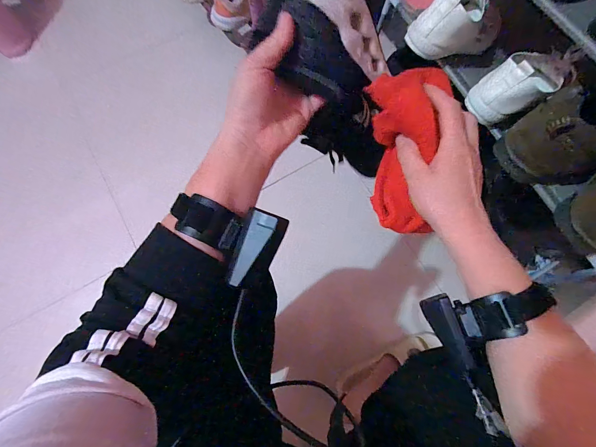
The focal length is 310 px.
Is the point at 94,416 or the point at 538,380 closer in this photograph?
the point at 94,416

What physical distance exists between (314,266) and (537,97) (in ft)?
1.84

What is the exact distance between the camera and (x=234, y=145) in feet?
0.87

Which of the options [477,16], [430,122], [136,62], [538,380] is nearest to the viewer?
[538,380]

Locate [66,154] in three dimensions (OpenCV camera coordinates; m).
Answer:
(-0.678, -0.202, 0.897)

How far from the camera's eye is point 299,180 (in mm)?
792

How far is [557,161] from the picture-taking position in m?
0.43

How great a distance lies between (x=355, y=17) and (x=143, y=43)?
1.43 metres

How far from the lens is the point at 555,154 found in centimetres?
43.4

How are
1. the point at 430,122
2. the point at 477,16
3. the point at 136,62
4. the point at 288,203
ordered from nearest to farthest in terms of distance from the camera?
the point at 430,122 < the point at 477,16 < the point at 288,203 < the point at 136,62

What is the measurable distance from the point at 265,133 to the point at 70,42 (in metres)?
1.30

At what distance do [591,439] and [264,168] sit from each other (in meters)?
0.33

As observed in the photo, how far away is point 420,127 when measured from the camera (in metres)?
0.31

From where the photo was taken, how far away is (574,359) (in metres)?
0.24

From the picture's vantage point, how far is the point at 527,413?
0.24 m

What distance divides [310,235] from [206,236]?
21.88 inches

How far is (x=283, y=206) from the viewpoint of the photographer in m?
0.80

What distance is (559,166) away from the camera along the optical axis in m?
0.44

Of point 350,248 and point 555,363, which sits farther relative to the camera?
point 350,248

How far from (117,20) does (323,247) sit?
1276 mm

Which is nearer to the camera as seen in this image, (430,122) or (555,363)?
(555,363)

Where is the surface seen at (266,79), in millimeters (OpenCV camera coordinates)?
(-26, -121, 256)

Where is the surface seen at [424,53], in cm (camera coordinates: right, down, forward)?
(19.6, -26.3, 47.2)
